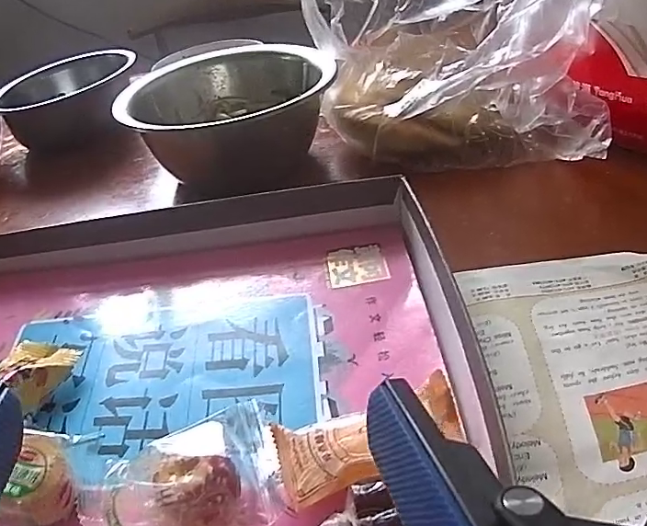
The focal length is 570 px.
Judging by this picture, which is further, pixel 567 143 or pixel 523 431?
pixel 567 143

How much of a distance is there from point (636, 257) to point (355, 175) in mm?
210

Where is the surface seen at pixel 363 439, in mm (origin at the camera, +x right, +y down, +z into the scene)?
(16, 63, 196)

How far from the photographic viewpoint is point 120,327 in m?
0.289

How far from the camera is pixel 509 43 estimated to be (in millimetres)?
285

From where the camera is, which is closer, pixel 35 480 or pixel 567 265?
pixel 35 480

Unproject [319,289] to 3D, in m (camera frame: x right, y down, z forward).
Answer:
(-0.002, 0.014, 0.301)

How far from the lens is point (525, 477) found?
0.210 meters

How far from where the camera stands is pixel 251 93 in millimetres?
466

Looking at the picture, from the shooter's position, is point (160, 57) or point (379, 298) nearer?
point (379, 298)

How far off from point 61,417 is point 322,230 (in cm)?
18.2

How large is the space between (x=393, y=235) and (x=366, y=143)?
114mm

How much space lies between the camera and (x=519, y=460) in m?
0.216

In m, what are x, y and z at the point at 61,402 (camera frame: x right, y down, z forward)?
(-0.125, 0.070, 0.247)

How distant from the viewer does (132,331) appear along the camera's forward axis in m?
0.285

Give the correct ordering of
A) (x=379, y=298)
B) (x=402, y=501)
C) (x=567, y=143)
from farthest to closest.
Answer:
1. (x=567, y=143)
2. (x=379, y=298)
3. (x=402, y=501)

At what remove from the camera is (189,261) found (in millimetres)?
329

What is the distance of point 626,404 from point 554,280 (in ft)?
0.291

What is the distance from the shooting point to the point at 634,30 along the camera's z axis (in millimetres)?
364

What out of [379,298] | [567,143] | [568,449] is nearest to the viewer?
[568,449]

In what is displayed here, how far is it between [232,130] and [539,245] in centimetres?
20.5

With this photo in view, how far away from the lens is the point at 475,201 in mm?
370
